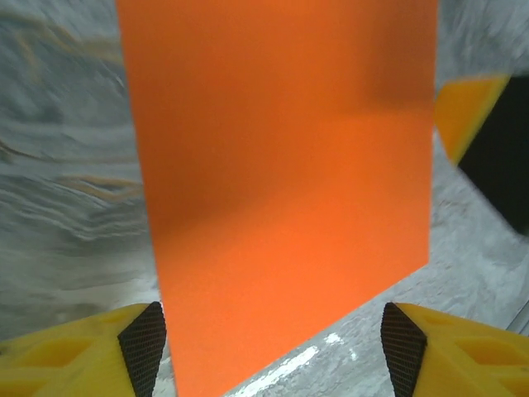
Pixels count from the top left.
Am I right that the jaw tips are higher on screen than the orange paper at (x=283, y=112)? no
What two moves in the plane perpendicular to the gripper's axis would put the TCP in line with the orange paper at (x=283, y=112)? 4mm to the right, 47mm up
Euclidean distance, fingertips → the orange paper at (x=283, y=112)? 81mm
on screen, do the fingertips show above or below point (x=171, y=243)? below
